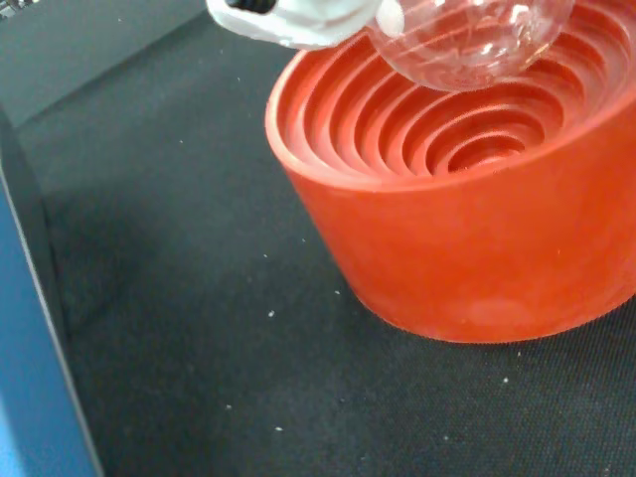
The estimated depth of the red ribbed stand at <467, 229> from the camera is 114 millimetres.
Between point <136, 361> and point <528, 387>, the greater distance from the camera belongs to point <136, 361>.
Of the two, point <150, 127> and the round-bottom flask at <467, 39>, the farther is point <150, 127>.
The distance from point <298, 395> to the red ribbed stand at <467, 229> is 63 millimetres.
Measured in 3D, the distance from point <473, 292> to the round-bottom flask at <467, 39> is 53 millimetres.
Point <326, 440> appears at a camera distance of 138 millimetres.
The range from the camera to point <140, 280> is 206 millimetres.
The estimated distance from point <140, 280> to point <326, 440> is 97 millimetres.
